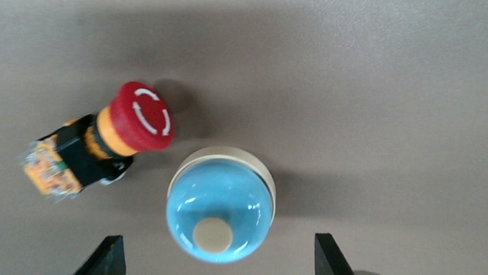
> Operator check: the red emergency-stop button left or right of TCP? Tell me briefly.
Left, I think.
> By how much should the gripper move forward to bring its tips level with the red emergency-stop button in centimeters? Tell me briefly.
It's 0.7 centimetres.
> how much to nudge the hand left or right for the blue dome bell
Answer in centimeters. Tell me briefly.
Should be 0.1 centimetres to the right.
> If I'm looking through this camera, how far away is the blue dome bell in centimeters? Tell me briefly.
The depth is 15.8 centimetres.
